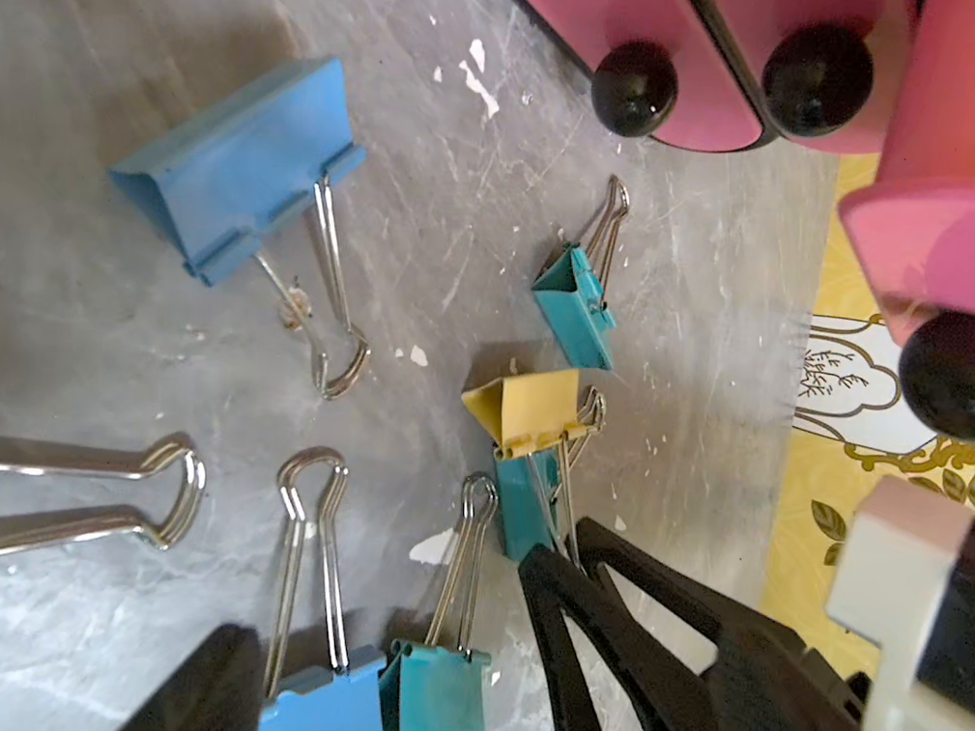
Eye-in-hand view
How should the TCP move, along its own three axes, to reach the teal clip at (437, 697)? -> 13 millimetres to the left, then 117 millimetres down, then 71 millimetres forward
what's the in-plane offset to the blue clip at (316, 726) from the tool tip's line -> 42 millimetres to the left, then 81 millimetres down
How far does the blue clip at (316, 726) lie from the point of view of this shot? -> ~168 millimetres
